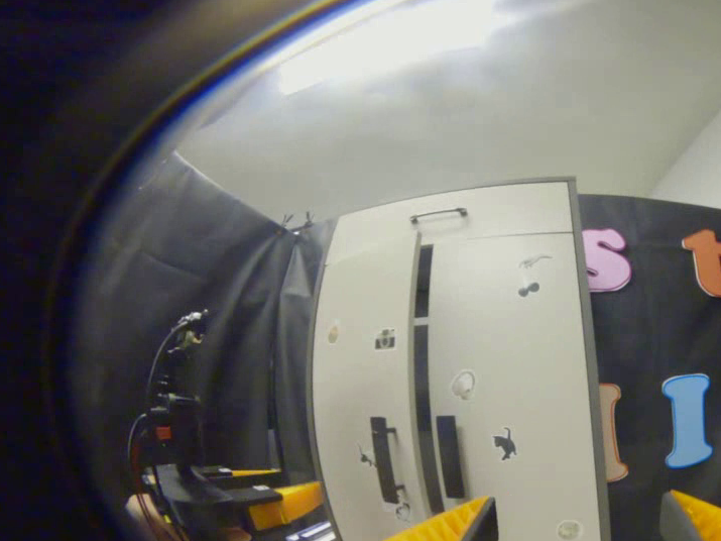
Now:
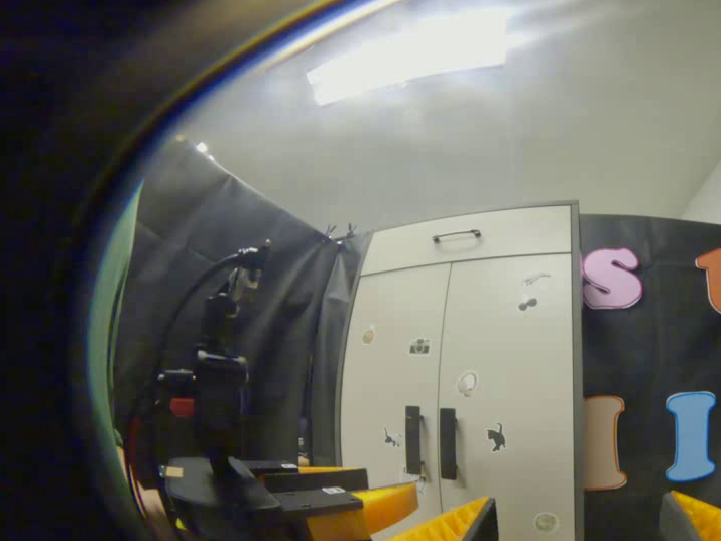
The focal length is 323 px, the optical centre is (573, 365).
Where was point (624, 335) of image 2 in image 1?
[615, 319]
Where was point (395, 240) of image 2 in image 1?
[365, 223]
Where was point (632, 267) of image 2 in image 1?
[619, 249]
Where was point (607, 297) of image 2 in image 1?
[595, 279]
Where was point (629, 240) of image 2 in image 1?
[614, 221]
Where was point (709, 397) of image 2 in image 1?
[703, 379]
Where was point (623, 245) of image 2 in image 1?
[608, 226]
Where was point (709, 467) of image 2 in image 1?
[707, 451]
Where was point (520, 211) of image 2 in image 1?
[510, 187]
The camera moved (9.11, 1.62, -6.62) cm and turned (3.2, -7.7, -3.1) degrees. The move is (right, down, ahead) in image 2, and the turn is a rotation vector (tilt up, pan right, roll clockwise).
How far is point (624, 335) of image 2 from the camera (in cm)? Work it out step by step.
In image 1: (615, 319)
Lens distortion: small
Without the rotation = (615, 319) rotated by (-3.2, 7.7, 3.1) degrees = (662, 340)
Disparity in x = 662 - 624 = 38 px
Pixels from centre = 662 - 573 = 89 px
Depth = (focal length * move right - pixels from centre * move ahead) / disparity = (323 * 9.11 - 89 * (-6.62)) / 38 = (2942.53 - (-589.18)) / 38 = 3531.71 / 38 = 92.9 cm
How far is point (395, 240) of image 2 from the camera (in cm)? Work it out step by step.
In image 1: (365, 223)
Lens distortion: too large to triangulate
Depth ≈ 64.7 cm
